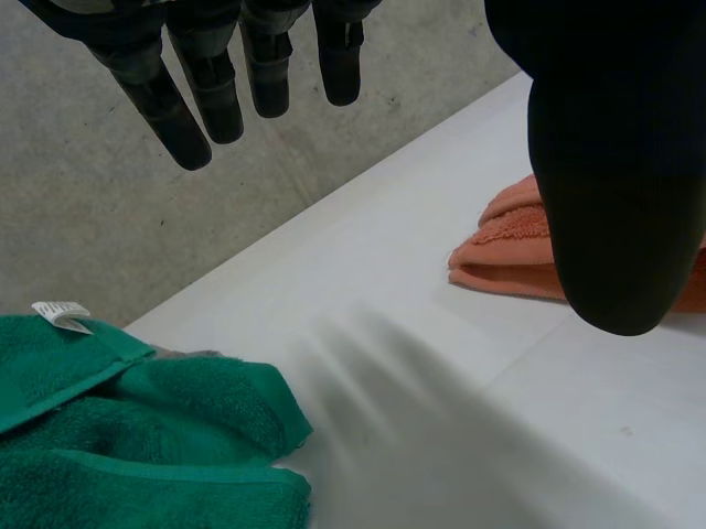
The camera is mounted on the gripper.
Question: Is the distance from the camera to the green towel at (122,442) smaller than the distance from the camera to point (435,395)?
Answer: yes

